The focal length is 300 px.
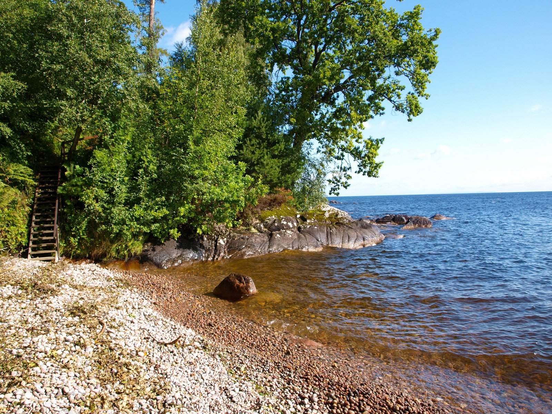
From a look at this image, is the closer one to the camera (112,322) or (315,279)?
(112,322)

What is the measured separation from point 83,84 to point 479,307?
20.3 meters

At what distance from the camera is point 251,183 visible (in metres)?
20.4

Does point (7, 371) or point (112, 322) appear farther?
point (112, 322)

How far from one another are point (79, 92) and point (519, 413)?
19389 mm

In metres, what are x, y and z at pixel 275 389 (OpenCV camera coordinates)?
(-0.01, 3.95, 6.54)

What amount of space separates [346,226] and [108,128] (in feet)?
62.3

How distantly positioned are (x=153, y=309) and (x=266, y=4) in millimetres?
24666

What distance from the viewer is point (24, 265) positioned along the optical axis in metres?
11.9

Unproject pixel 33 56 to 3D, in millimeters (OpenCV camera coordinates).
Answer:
(-11337, -7070, 14141)

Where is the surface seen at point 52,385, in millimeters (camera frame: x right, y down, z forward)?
(-4007, 3191, 5406)

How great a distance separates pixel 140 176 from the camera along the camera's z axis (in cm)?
1589

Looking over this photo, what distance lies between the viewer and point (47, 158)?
17.4m

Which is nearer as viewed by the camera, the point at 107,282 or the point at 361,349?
the point at 361,349

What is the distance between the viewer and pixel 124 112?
15836mm

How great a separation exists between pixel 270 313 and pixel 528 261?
20.2 meters

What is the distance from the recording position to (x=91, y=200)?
47.1 feet

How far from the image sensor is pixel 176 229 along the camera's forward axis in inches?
664

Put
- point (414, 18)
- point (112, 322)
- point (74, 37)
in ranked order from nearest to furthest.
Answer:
point (112, 322)
point (74, 37)
point (414, 18)

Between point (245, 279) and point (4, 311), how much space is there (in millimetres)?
7429

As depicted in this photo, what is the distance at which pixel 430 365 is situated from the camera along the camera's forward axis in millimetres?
8273

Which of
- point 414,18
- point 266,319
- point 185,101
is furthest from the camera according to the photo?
point 414,18

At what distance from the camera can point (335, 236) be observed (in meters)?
24.6
